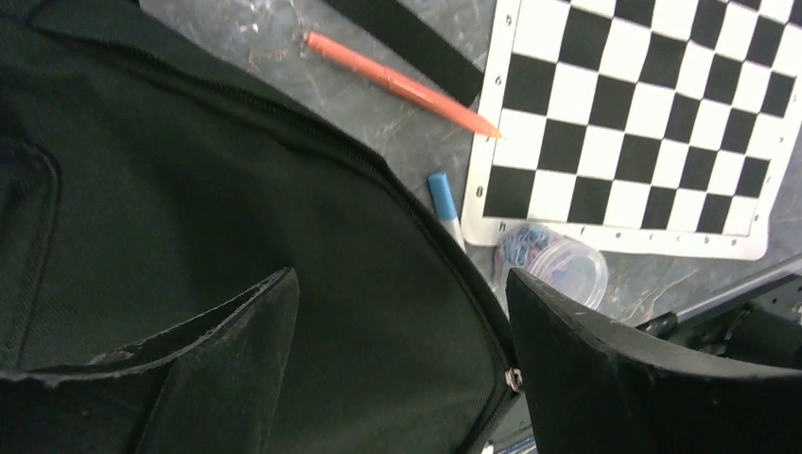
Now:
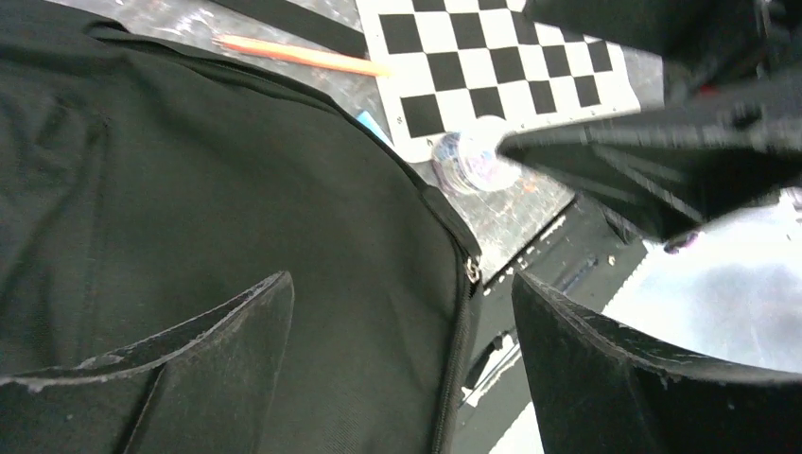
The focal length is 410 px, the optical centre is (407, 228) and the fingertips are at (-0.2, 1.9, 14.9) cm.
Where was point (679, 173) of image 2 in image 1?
out of view
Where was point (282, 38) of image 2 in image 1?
[380, 51]
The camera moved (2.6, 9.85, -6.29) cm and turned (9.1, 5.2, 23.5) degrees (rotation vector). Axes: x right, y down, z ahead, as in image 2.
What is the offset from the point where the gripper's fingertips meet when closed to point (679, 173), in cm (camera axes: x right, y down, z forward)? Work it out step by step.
In image 1: out of view, so can't triangulate
Depth ≈ 14.9 cm
Right of the camera = (x − centre x) × depth ÷ focal length = (679 − 407) × 14.9 ÷ 410 = 9.9 cm
Down from the camera = (y − centre y) × depth ÷ focal length = (173 − 228) × 14.9 ÷ 410 = -2.0 cm
From the fingertips = (right, down, depth) − fingertips = (9.9, -2.0, 14.9) − (-0.2, 1.9, 14.9) = (10.1, -3.9, 0.0) cm
If I closed now, would that point be between the fingertips? no
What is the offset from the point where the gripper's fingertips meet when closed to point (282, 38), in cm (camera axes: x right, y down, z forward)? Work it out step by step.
In image 1: (380, 51)
Lens distortion: small
Without the rotation = (380, 51) rotated by (-9.1, -5.2, -23.5) degrees = (292, 151)
Parallax in y = 151 − 38 = 113 px
Pixels from centre = 151 − 228 = -77 px
Depth = (focal length × move down − pixels from centre × move ahead) ÷ parallax = (410 × 9.85 − (-77) × (-6.29)) ÷ 113 = (4038.5 − 484.33) ÷ 113 = 3554.17 ÷ 113 = 31.5 cm
Right of the camera ≈ -9.7 cm
Down from the camera ≈ -14.8 cm
From the fingertips = (right, down, depth) − fingertips = (-9.7, -14.8, 31.5) − (-0.2, 1.9, 14.9) = (-9.5, -16.7, 16.6) cm
If I closed now, would that point be between the fingertips? no
